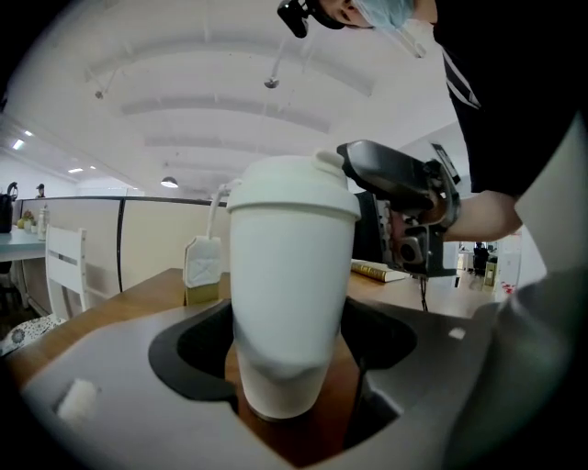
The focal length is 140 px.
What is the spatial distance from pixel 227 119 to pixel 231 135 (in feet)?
1.674

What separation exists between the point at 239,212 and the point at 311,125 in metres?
3.917

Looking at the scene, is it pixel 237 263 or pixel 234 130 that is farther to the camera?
pixel 234 130

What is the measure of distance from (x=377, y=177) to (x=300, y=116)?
3.722 meters

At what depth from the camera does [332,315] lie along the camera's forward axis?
0.217ft

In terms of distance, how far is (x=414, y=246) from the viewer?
0.102m

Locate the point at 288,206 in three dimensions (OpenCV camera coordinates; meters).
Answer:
(-0.001, -0.011, 0.055)

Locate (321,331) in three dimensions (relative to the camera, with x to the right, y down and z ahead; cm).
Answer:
(1.5, 5.2, 6.3)

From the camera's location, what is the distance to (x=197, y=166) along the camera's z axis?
401.2 cm

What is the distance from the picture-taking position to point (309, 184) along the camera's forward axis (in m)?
0.054

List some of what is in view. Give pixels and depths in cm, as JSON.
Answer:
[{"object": "tall white plastic bottle", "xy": [292, 312], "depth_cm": 5.8}]

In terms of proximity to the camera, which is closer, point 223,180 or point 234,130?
point 234,130

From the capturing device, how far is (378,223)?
0.149m

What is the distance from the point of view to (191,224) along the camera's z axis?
1.544 ft

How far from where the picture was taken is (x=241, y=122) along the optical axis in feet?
9.019

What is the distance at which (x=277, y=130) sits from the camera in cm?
308.3

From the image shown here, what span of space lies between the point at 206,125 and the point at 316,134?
2869 mm

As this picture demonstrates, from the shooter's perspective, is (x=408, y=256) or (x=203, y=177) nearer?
(x=408, y=256)
